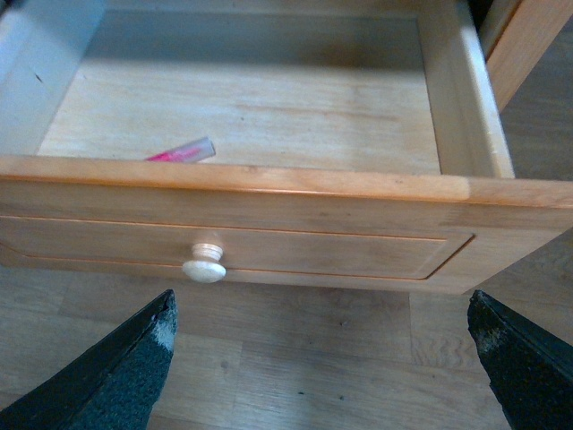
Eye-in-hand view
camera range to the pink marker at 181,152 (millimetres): 281
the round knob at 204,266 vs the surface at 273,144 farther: surface at 273,144
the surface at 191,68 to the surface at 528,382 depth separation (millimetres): 260
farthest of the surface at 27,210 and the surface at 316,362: surface at 316,362
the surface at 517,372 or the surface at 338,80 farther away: surface at 338,80
